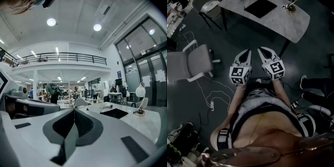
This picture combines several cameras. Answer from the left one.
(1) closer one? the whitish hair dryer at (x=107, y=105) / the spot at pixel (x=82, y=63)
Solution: whitish hair dryer at (x=107, y=105)
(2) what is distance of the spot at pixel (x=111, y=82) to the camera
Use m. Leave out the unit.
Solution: 3.76
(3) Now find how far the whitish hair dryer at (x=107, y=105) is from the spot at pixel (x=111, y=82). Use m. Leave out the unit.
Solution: 3.43
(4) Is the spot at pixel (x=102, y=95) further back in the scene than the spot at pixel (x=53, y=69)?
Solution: Yes.
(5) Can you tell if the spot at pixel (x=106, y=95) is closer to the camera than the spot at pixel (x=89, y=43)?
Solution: Yes.
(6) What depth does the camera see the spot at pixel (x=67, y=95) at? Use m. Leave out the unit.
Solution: 2.86
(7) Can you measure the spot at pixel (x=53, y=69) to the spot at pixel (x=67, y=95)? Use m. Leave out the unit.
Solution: 1.80
